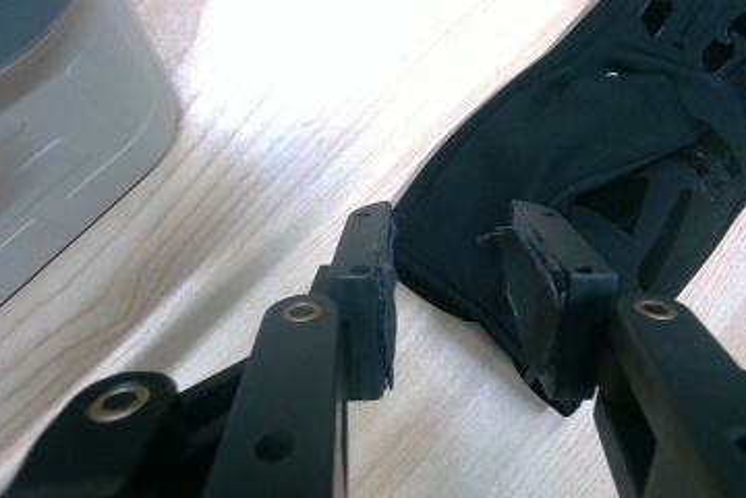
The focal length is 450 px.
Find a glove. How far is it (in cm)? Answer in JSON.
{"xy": [633, 133], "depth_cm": 16.3}
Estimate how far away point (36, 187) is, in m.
0.105
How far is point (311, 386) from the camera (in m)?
0.059
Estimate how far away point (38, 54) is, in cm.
7.9
